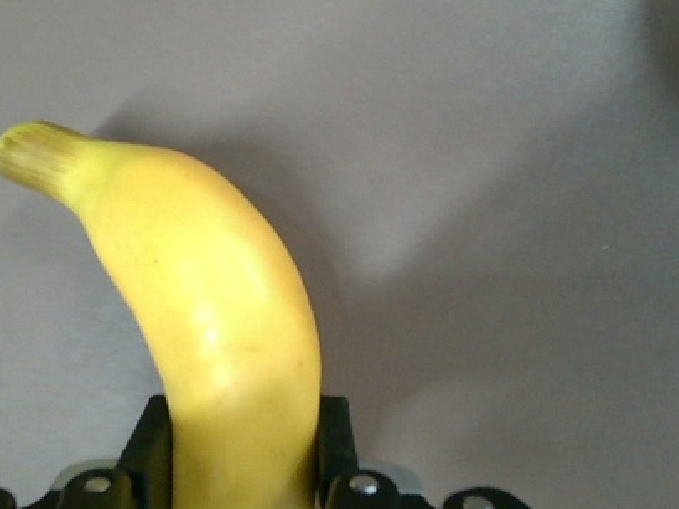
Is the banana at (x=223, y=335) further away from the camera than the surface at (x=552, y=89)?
No
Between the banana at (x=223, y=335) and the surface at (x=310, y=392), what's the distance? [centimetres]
2.5 cm
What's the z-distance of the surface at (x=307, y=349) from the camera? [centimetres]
14.5 cm
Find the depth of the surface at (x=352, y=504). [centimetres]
11.6 cm
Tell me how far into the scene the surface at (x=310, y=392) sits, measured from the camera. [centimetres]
14.5 cm
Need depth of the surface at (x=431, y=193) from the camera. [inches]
7.4 in
